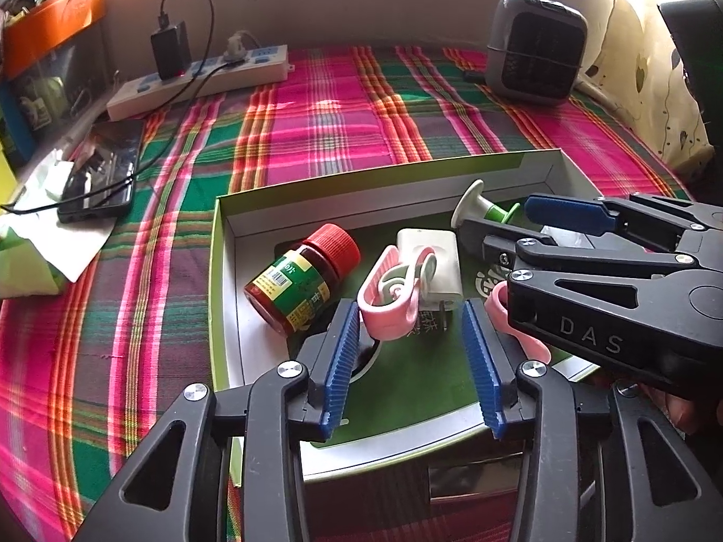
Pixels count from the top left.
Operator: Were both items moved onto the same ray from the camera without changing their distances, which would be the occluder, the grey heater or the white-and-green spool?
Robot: the white-and-green spool
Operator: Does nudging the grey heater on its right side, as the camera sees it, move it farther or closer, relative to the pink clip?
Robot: closer
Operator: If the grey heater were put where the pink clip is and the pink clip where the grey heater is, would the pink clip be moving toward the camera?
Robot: no
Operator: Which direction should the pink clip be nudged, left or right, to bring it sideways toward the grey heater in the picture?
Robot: right
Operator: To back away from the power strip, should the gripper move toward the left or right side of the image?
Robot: right
